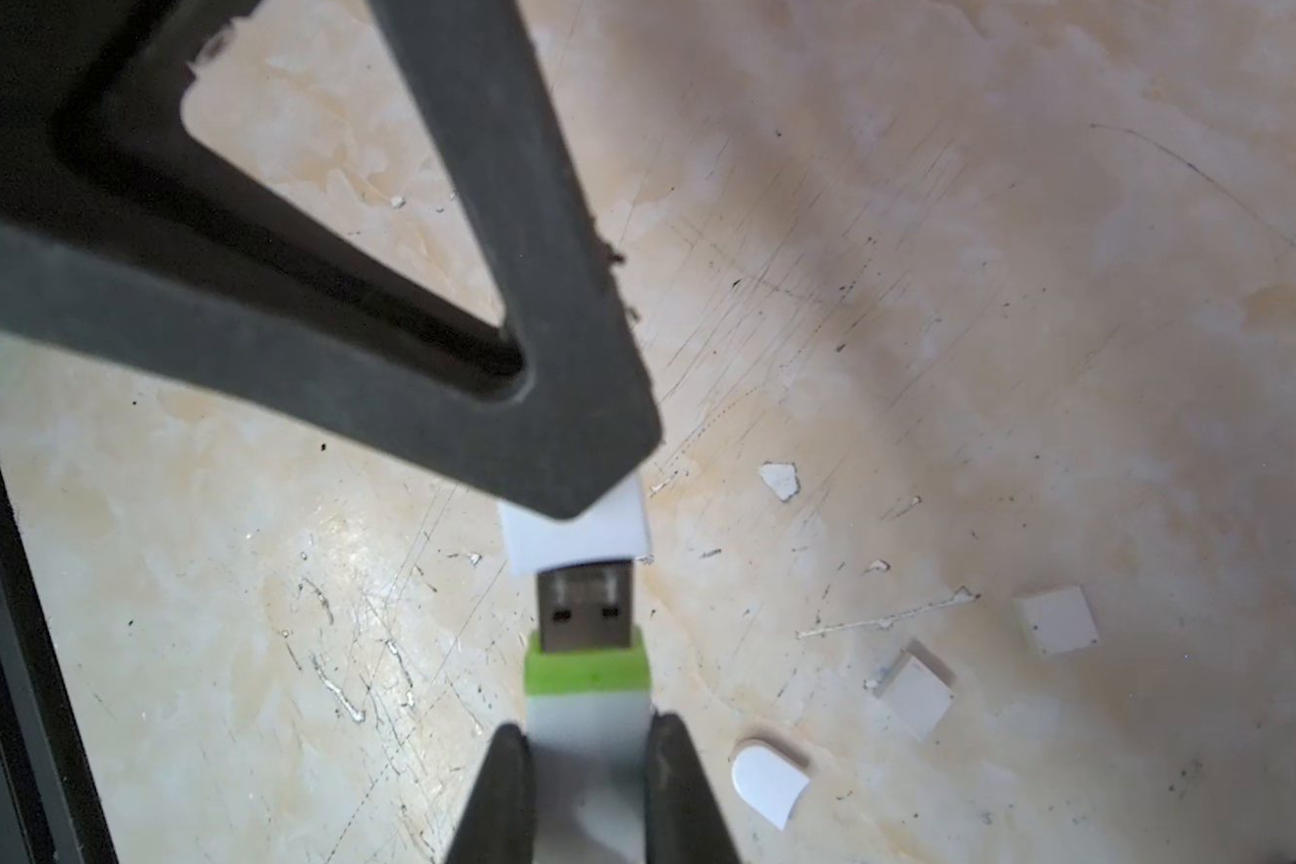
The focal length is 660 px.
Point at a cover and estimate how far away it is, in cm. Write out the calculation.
Position in the image: (580, 533)
Edges: (505, 545), (646, 515)
Apparent size = sqrt((646 - 505)**2 + (545 - 515)**2) = 144 px
Real size ~ 1.7 cm
Distance from the camera = focal length * real size / apparent size = 660 * 1.7 / 144 = 7.8 cm
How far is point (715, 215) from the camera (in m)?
0.240
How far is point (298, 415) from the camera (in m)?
0.062
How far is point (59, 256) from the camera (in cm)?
5.2
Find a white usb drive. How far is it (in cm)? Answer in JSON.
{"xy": [590, 793], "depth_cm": 9.0}
